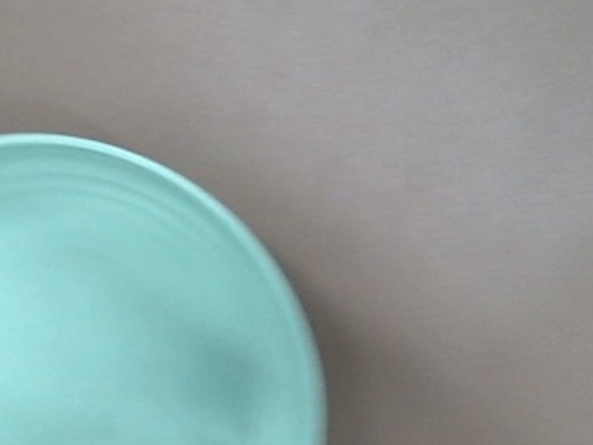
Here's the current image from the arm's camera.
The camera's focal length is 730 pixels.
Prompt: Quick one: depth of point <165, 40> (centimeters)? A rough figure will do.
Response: 26

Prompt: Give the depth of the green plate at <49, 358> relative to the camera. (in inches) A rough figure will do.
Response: 11

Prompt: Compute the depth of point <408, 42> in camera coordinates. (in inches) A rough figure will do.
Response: 10

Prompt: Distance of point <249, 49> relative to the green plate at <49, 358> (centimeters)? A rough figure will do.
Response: 14

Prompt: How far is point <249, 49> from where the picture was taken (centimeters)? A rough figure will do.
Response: 26

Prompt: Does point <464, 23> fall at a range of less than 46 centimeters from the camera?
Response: yes

